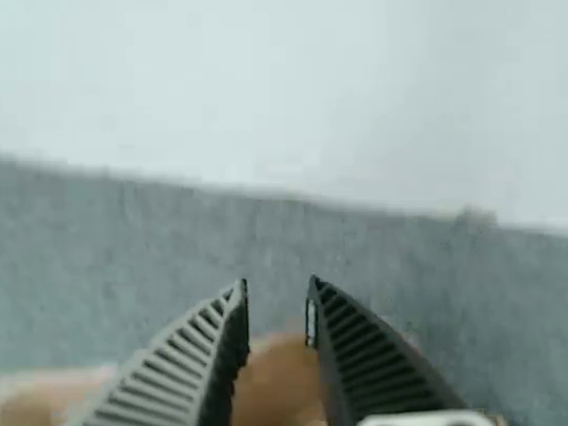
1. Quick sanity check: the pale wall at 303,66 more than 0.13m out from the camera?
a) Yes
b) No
a
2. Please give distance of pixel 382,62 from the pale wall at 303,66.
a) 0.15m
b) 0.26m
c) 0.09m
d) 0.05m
d
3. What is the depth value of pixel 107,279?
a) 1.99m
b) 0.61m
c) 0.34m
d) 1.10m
c
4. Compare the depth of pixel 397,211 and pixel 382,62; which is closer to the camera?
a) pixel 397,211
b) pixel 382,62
b
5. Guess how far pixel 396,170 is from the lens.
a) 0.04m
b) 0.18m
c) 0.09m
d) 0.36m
d
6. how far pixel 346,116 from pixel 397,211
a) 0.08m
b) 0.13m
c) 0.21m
a
